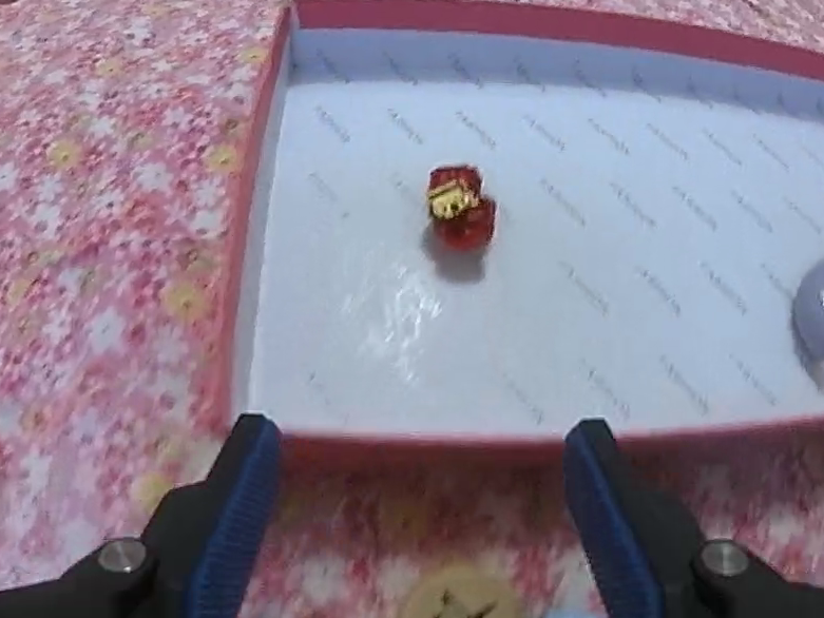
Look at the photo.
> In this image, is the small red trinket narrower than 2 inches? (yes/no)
Yes
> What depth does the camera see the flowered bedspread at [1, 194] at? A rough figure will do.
8 inches
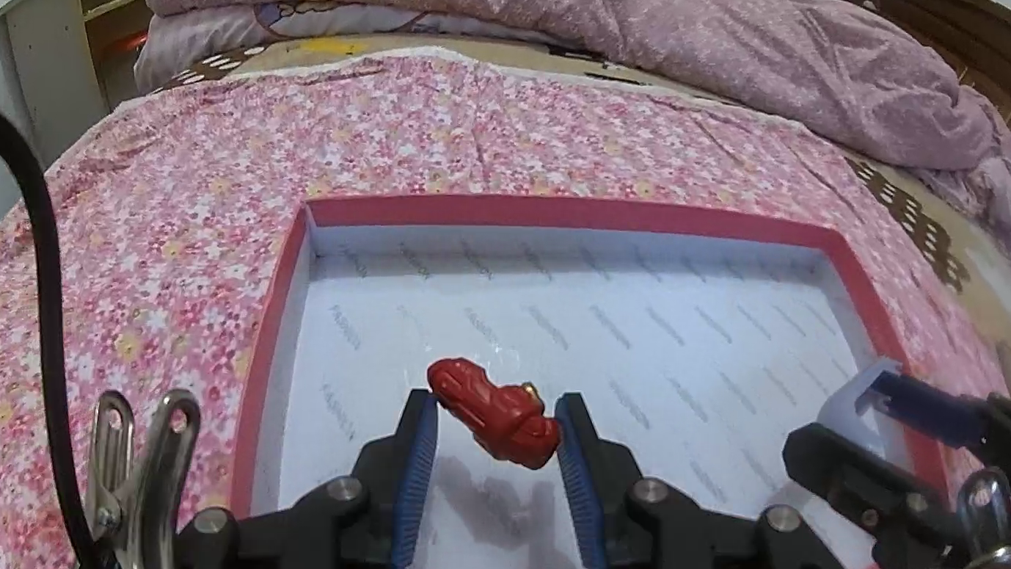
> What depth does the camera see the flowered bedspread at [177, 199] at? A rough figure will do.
9 inches
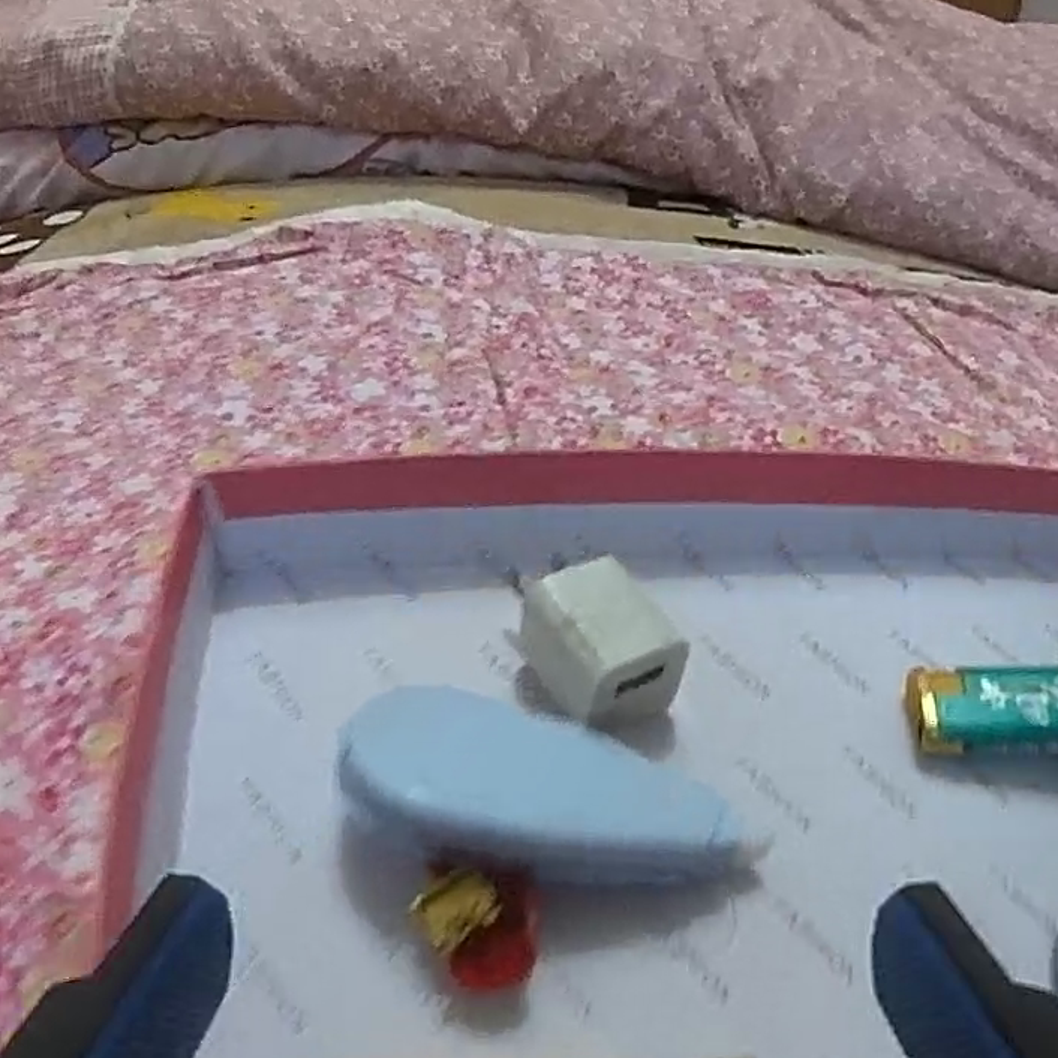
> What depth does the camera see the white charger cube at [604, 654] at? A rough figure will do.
7 inches
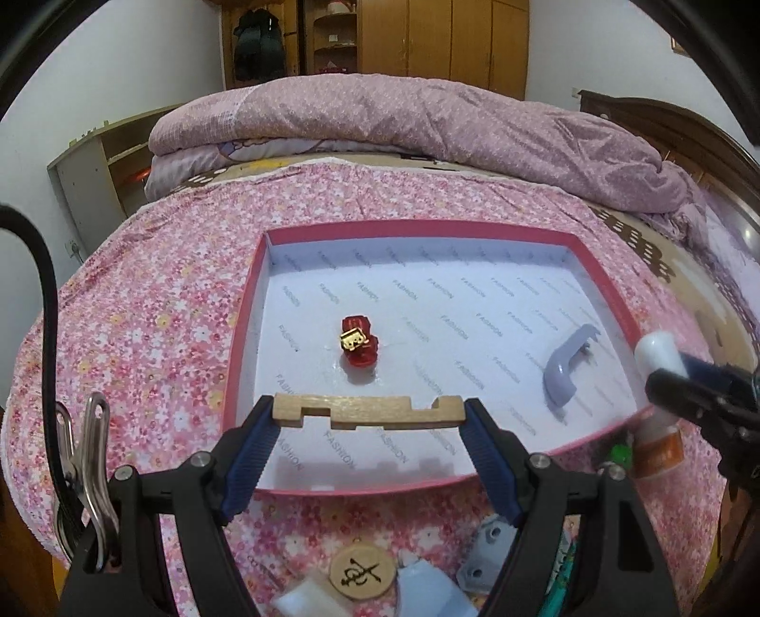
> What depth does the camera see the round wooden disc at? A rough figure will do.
4 inches
